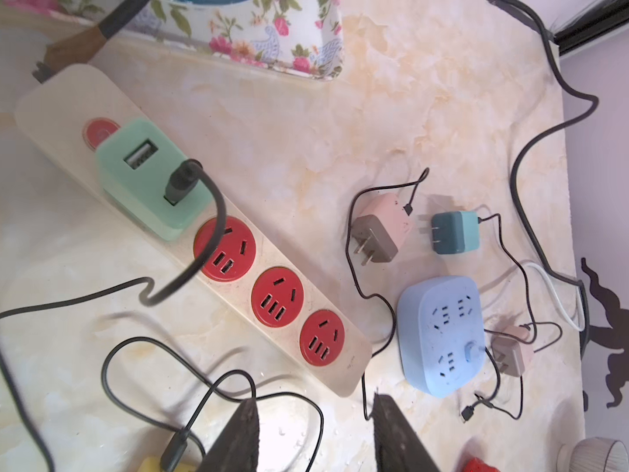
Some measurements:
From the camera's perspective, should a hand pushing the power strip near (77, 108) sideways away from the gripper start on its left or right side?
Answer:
right
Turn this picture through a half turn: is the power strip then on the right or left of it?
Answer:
right
